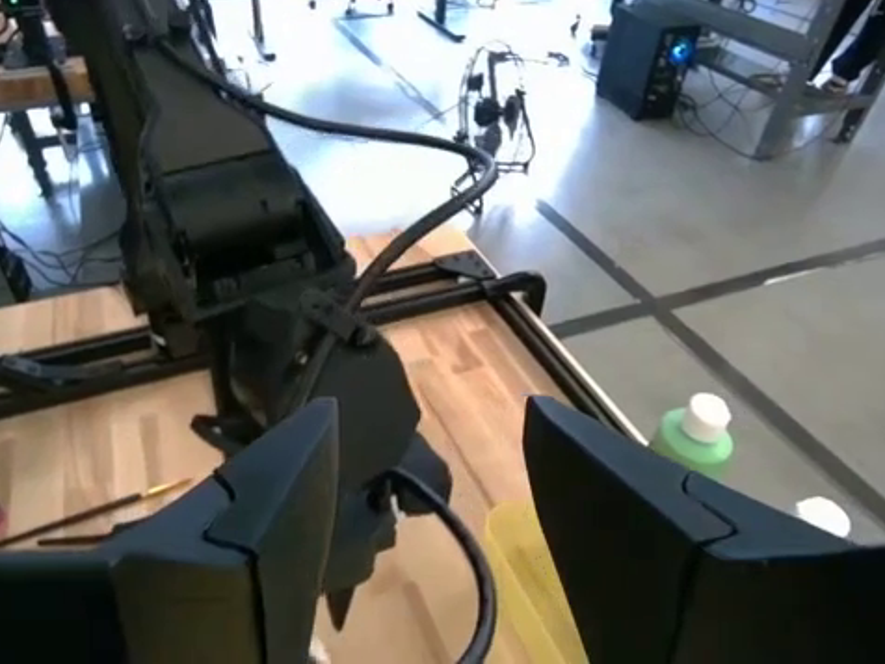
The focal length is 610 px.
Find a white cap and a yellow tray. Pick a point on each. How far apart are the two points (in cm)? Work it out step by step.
White cap: pixel (707, 413), depth ≈ 41.0 cm
Yellow tray: pixel (528, 610), depth ≈ 41.8 cm
Offset across the image ≈ 18.3 cm
Depth offset = 41.8 - 41.0 = 0.8 cm
Total distance = √(offset across the image² + depth offset²) = √(18.3² + 0.8²) = 18.3 cm
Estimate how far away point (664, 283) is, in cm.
216.7
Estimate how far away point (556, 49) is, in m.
3.997
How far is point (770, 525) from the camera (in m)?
0.060
